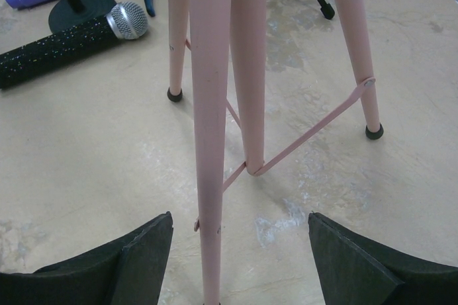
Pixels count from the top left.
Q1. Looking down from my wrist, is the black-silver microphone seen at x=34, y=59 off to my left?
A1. Yep.

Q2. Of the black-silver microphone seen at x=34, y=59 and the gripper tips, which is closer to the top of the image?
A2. The black-silver microphone seen at x=34, y=59.

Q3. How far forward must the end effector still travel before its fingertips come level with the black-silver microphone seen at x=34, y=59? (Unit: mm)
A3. About 292 millimeters.

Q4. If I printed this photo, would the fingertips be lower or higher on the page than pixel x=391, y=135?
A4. Lower.

